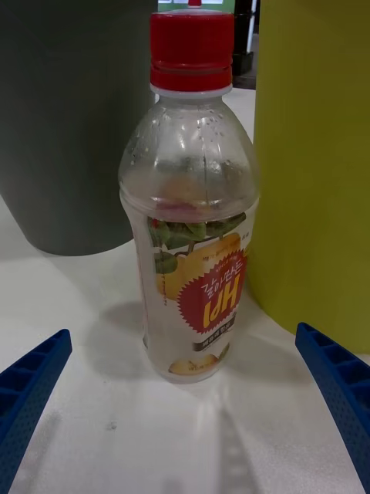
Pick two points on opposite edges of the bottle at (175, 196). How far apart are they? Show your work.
Actual size ≈ 6.0 cm
Edge pixels: (123, 204), (257, 186)
Size in pixels = sqrt((257 - 123)^2 + (204 - 186)^2) = 135 px
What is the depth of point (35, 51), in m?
0.19
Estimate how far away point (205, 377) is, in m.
0.21
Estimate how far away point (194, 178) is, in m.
0.12
